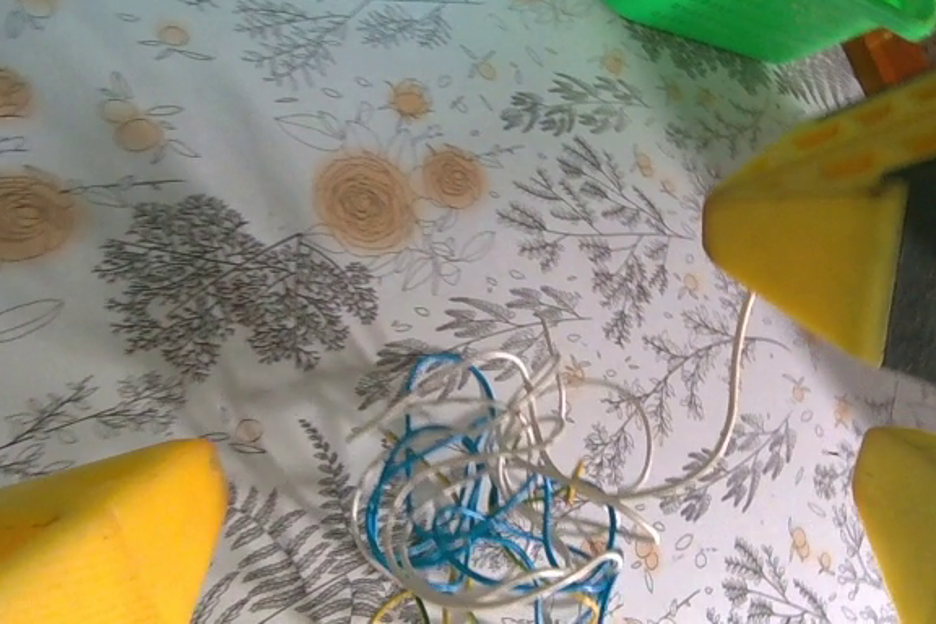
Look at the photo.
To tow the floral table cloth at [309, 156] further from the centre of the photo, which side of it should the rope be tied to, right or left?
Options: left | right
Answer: left
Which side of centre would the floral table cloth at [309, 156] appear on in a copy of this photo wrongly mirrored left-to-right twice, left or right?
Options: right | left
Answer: left
